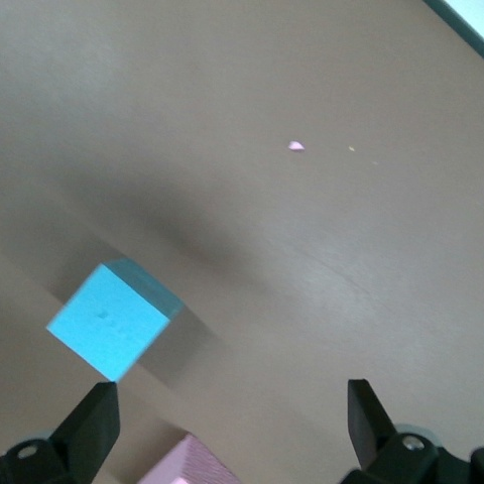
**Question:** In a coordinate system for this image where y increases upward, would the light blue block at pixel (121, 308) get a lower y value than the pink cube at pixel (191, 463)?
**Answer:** no

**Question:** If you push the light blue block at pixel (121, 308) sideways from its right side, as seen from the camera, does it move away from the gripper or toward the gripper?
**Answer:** away from the gripper

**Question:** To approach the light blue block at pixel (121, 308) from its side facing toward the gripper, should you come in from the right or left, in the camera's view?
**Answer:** right

